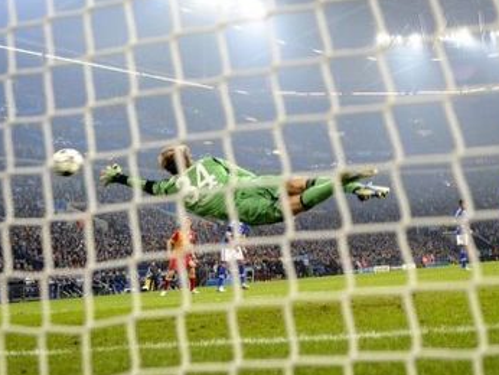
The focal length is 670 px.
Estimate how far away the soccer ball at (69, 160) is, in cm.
433.6
